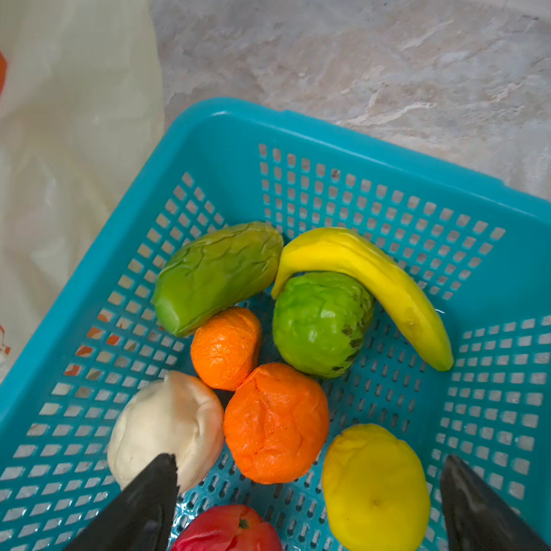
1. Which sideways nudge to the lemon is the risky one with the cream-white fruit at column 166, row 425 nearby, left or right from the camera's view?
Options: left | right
left
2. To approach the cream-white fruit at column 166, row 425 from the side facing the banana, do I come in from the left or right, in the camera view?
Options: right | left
right
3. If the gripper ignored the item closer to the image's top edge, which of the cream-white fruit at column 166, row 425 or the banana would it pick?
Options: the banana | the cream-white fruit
the cream-white fruit
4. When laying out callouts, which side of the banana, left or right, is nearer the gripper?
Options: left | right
left
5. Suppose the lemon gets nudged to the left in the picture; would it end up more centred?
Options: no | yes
yes
